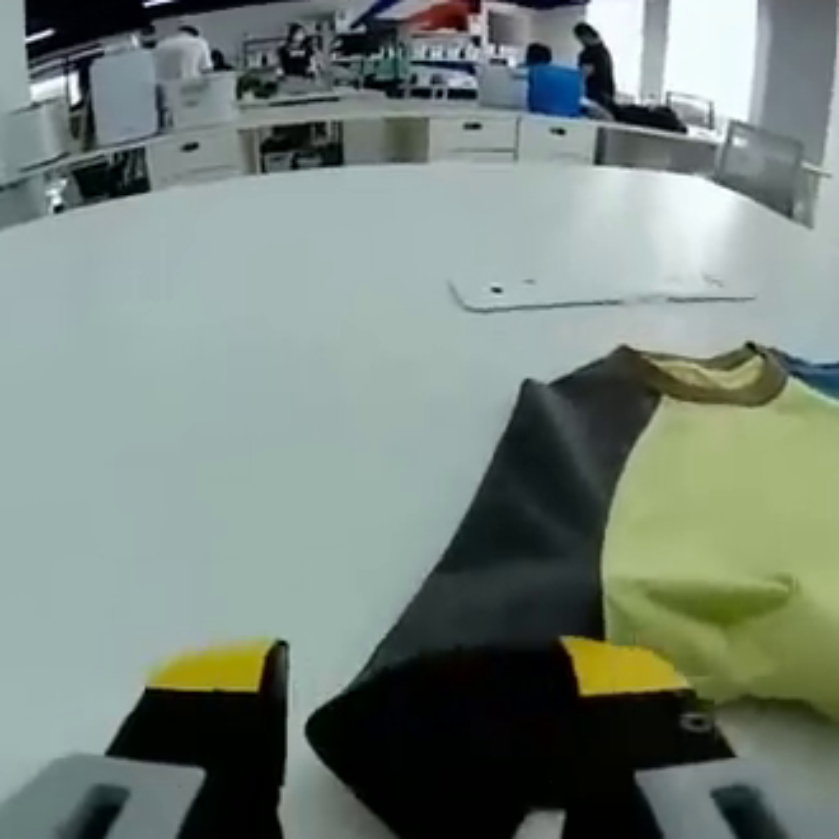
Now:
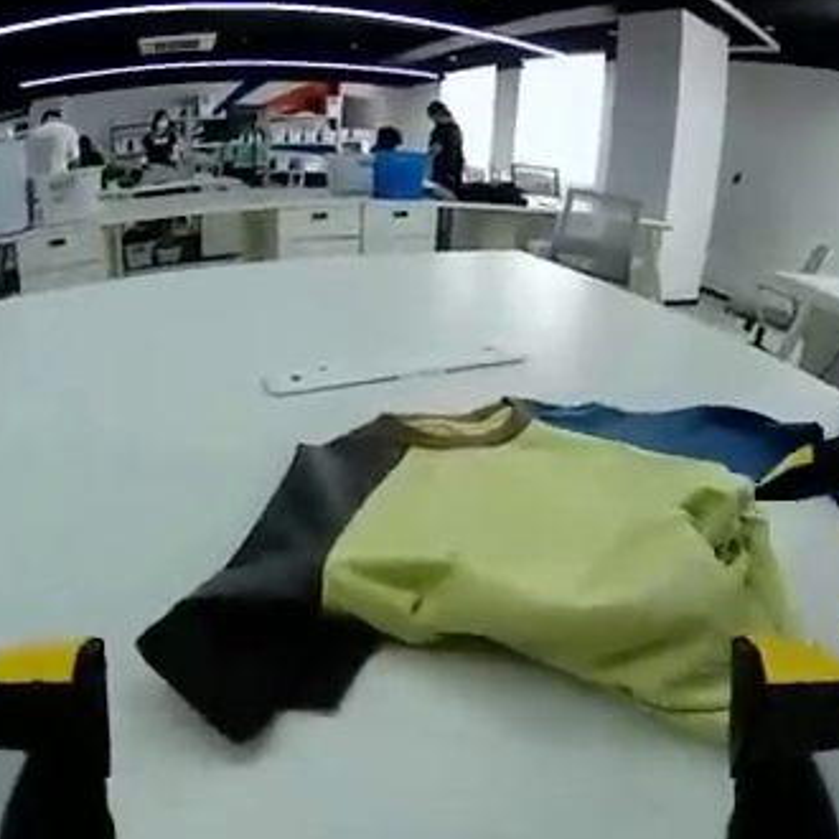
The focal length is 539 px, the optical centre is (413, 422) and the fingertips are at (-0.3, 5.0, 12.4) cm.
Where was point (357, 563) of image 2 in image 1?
[648, 585]
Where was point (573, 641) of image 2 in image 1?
out of view
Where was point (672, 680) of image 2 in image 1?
out of view
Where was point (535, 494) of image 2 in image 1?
[813, 482]
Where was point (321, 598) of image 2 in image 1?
[604, 631]
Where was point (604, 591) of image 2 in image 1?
out of view
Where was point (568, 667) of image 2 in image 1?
out of view
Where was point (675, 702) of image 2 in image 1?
out of view
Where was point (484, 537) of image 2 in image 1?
[773, 537]
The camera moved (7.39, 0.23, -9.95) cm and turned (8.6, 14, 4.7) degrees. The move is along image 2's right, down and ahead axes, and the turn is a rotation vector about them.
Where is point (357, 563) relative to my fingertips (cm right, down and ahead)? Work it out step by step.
Match in image 1: (648, 585)
Lens distortion: too large to triangulate
Estimated depth ≈ 26.7 cm
Right of the camera ≈ -2.9 cm
Down from the camera ≈ 7.2 cm
Offset = (right, down, depth) − fingertips = (-2.9, 7.2, 26.7) − (-0.3, 5.0, 12.4) = (-2.6, 2.2, 14.3) cm
Would the fingertips close on that exact spot? no
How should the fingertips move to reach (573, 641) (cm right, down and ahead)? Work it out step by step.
Match in image 1: out of view, so can't triangulate
Estimated depth ≈ 22.1 cm
Right of the camera ≈ 7.2 cm
Down from the camera ≈ 9.9 cm
Offset = (right, down, depth) − fingertips = (7.2, 9.9, 22.1) − (-0.3, 5.0, 12.4) = (7.5, 4.9, 9.7) cm
Would the fingertips close on that exact spot? no
